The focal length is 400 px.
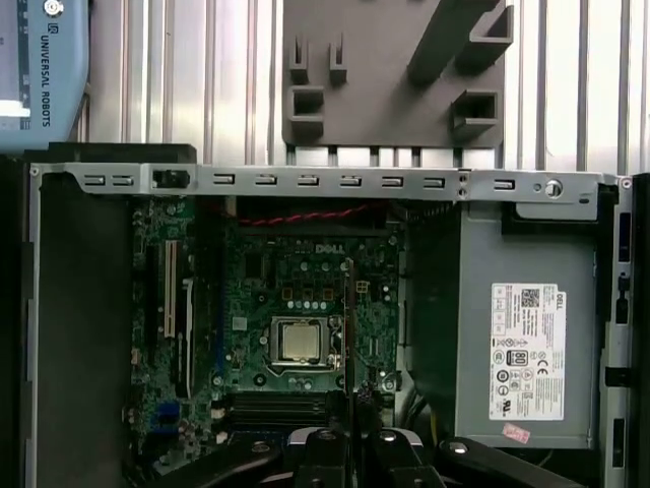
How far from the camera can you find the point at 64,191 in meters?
0.249

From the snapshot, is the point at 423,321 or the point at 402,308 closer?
the point at 423,321

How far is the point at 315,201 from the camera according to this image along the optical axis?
22.0 centimetres

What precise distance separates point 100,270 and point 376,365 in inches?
9.66

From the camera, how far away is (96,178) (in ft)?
0.687

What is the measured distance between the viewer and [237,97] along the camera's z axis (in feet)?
1.245

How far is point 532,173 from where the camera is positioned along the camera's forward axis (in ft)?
0.694

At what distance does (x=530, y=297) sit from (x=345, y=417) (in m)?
0.147

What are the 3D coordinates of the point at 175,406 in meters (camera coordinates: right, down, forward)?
(-0.135, 0.143, 0.364)

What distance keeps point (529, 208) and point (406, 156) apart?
18.1cm

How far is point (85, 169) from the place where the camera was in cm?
20.9

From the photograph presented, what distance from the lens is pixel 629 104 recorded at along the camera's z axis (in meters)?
0.379

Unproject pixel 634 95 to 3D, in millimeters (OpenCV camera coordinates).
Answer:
(296, -147, 379)

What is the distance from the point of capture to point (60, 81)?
0.347 meters

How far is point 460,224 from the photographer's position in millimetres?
226

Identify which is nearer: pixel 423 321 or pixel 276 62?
pixel 423 321

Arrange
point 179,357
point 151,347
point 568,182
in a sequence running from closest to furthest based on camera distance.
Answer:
point 568,182, point 179,357, point 151,347

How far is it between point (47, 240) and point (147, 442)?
0.722 feet

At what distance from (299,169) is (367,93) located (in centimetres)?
20.1

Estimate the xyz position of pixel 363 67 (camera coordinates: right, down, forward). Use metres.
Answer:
(0.037, -0.169, 0.373)

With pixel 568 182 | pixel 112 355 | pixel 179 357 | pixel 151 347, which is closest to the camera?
pixel 568 182

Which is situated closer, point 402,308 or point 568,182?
point 568,182

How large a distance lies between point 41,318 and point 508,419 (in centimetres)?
27.0
